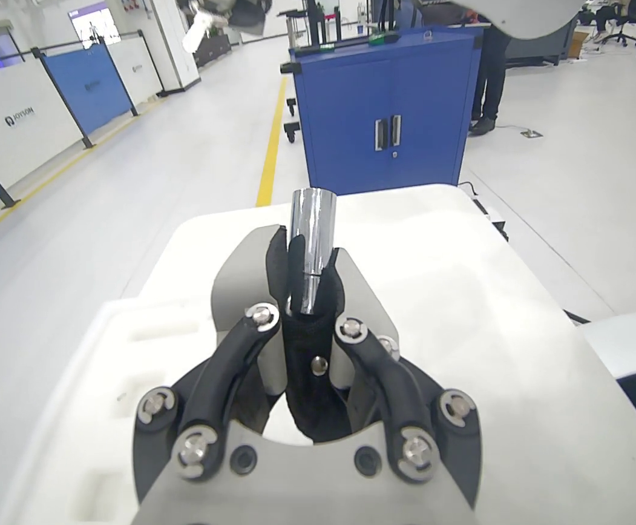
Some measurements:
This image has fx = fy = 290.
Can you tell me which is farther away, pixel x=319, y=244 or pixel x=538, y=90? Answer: The farther one is pixel x=538, y=90.
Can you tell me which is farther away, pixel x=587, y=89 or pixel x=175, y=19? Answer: The farther one is pixel x=175, y=19.
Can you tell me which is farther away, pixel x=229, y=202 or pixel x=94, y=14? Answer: The farther one is pixel x=94, y=14.
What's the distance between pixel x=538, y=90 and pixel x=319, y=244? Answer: Estimated: 4.16 m.
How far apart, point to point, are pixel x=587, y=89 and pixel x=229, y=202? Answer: Just about 3.83 m.
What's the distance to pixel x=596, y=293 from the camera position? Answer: Close to 1.12 m.
